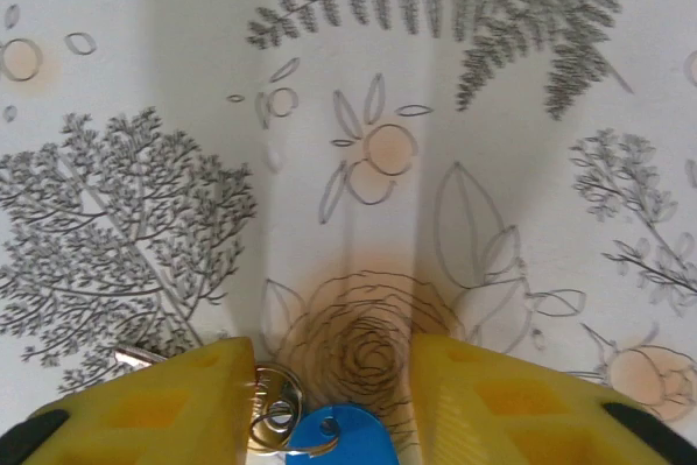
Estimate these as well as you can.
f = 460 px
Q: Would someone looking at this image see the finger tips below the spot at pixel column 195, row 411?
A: No.
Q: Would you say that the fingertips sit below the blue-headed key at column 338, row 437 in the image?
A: No.
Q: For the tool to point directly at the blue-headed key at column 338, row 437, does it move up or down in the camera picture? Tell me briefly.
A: Looks like down.
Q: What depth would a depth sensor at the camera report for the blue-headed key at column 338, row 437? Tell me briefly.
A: It's roughly 0.09 metres from the lens.
